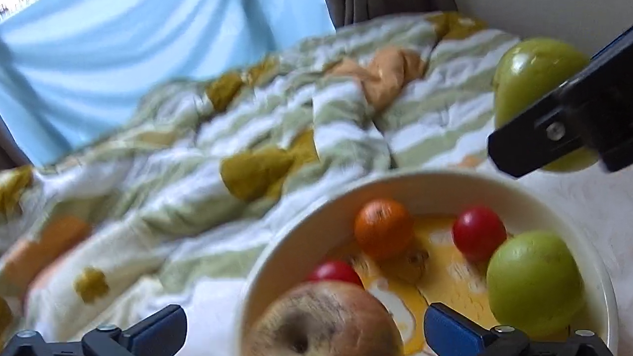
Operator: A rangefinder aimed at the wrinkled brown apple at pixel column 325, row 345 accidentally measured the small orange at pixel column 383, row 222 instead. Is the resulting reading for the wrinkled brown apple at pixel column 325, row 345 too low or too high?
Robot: Too high.
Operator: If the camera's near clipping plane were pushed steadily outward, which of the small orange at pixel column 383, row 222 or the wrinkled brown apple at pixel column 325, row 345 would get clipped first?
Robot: The wrinkled brown apple.
